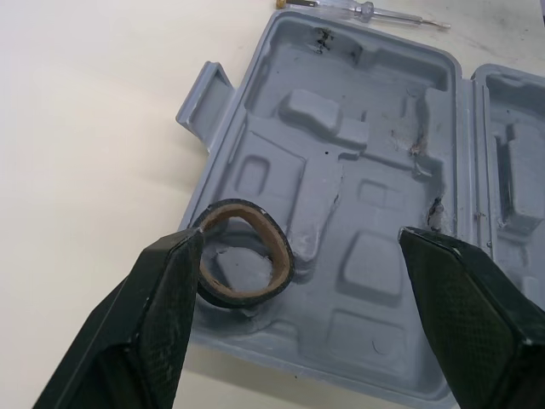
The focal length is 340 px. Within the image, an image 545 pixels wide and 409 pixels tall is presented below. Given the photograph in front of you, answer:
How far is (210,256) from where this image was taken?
142mm

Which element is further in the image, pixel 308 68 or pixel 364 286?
pixel 308 68

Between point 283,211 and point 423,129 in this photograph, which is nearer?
point 283,211

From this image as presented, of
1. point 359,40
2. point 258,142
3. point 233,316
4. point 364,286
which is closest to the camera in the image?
point 233,316

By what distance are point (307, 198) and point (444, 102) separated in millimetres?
104

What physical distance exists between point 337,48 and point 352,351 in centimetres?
17.7

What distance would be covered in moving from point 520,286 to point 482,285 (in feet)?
0.378

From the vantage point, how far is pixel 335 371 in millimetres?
126

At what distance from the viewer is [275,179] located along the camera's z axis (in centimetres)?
16.7

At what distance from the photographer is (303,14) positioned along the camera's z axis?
0.677 ft

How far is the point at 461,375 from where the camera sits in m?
0.069

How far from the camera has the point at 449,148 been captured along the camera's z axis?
175 mm

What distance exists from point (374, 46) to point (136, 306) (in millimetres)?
205

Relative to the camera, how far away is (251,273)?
0.463 ft

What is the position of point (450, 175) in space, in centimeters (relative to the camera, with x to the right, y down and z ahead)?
(8.9, -1.6, 16.8)

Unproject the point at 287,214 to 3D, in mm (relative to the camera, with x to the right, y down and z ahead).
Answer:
(6, 4, 157)

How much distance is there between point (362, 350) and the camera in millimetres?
140

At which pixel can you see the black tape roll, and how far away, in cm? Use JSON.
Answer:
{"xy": [243, 265], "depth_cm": 14.2}
